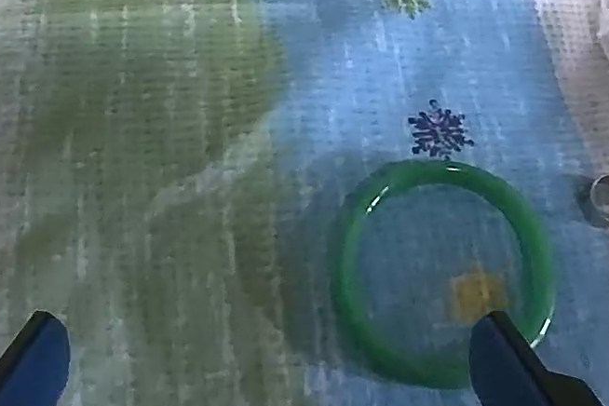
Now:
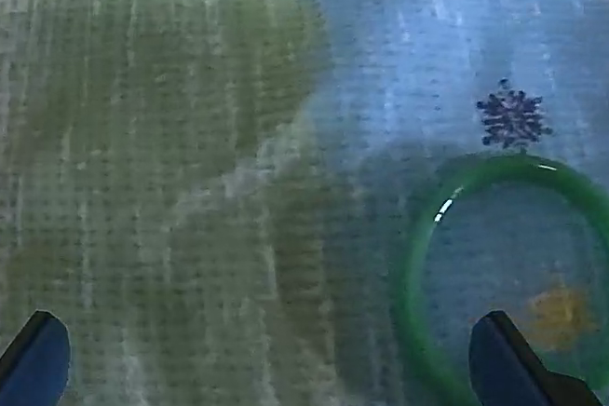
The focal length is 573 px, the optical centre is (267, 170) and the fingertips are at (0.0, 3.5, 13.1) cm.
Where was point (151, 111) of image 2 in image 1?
[137, 122]
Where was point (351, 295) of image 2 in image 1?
[297, 273]
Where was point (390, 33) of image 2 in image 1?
[337, 61]
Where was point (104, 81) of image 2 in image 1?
[99, 97]
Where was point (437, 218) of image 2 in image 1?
[368, 211]
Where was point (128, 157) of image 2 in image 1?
[117, 159]
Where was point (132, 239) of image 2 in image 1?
[119, 225]
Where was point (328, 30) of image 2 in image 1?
[285, 58]
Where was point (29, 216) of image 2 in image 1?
[34, 204]
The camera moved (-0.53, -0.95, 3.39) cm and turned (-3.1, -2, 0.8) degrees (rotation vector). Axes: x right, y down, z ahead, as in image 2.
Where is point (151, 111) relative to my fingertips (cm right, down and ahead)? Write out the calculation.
Same point in image 1: (137, 122)
Lens distortion: small
Without the rotation = (137, 122) rotated by (3.1, 2, -0.8) degrees = (156, 93)
Shift in y = 93 - 111 = -18 px
Pixels from centre = 93 - 170 = -77 px
Depth = (focal length * move down - pixels from centre * move ahead) / shift = (573 * (-0.95) - (-77) * 3.39) / (-18) = (-544.35 - (-261.03)) / (-18) = -283.32 / (-18) = 15.7 cm
Right of the camera = (x - centre x) * depth / focal length = (151 - 267) * 15.7 / 573 = -3.2 cm
Down from the camera = (y - centre y) * depth / focal length = (111 - 170) * 15.7 / 573 = -1.6 cm
From the fingertips = (right, down, depth) - fingertips = (-3.2, -1.6, 15.7) - (0.0, 3.5, 13.1) = (-3.2, -5.1, 2.6) cm
Would closing now pinch that exact spot? no
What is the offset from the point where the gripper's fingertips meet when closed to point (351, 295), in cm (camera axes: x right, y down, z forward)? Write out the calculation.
Same point in image 1: (297, 273)
Lens distortion: small
Without the rotation = (297, 273) rotated by (3.1, 2, -0.8) degrees = (318, 241)
Shift in y = 241 - 295 = -54 px
Pixels from centre = 241 - 170 = 71 px
Depth = (focal length * move down - pixels from centre * move ahead) / shift = (573 * (-0.95) - 71 * 3.39) / (-54) = (-544.35 - 240.69) / (-54) = -785.04 / (-54) = 14.5 cm
Right of the camera = (x - centre x) * depth / focal length = (351 - 267) * 14.5 / 573 = 2.1 cm
Down from the camera = (y - centre y) * depth / focal length = (295 - 170) * 14.5 / 573 = 3.2 cm
From the fingertips = (right, down, depth) - fingertips = (2.1, 3.2, 14.5) - (0.0, 3.5, 13.1) = (2.1, -0.3, 1.4) cm
Would closing now pinch that exact spot? maybe
